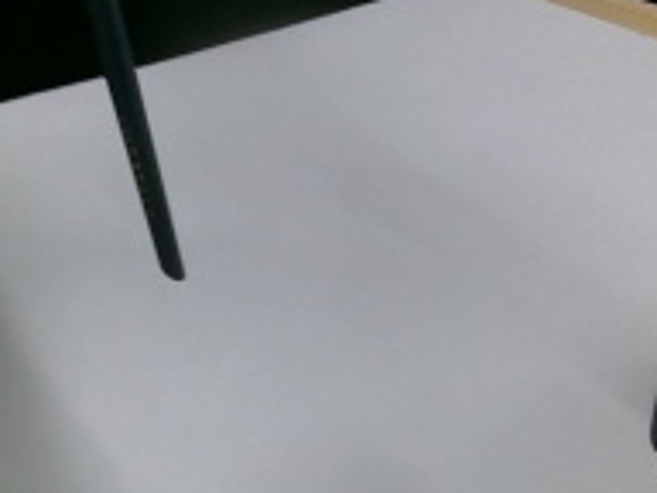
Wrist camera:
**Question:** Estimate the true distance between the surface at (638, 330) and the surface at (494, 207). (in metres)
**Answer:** 0.10 metres

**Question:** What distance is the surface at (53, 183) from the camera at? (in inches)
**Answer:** 16 inches

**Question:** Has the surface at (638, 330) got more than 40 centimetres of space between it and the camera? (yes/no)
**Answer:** no

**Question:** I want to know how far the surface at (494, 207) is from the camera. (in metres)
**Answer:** 0.36 metres

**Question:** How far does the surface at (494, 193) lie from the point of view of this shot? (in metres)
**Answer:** 0.36 metres

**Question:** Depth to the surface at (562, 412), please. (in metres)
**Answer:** 0.25 metres

